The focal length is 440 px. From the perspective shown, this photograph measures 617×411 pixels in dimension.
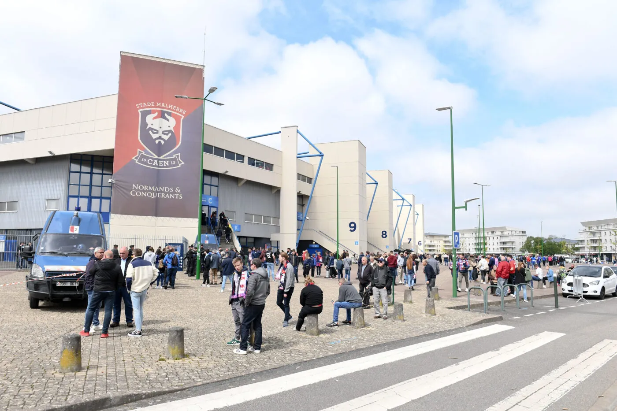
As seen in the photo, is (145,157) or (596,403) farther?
(145,157)

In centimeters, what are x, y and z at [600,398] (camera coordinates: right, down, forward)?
(352, 233, 536)

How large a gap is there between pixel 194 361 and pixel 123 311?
5.77 meters

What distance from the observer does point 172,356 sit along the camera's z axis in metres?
6.98

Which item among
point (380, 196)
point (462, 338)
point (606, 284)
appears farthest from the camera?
point (380, 196)

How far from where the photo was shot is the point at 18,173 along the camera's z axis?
1419 inches

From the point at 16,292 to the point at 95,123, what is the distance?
2053 cm

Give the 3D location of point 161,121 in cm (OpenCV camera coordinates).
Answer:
(-1062, -603, 3195)

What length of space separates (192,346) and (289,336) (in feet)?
7.08

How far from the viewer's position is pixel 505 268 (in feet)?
56.2

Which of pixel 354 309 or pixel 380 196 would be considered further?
pixel 380 196

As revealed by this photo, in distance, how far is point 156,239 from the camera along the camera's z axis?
31.5m

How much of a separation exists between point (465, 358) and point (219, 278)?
59.2 feet

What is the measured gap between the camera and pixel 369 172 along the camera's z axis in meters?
66.8

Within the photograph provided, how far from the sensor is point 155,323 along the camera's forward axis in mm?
10203

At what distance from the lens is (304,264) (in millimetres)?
22641

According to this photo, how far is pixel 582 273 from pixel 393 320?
13.4 m

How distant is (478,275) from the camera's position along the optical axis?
26719 millimetres

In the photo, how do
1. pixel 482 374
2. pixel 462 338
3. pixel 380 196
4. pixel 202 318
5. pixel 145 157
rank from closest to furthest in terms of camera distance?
pixel 482 374
pixel 462 338
pixel 202 318
pixel 145 157
pixel 380 196

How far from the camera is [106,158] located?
3456cm

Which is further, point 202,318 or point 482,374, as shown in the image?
point 202,318

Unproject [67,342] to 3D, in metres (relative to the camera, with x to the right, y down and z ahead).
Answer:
(-3.32, 1.89, 6.10)

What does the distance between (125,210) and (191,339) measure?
81.4 ft
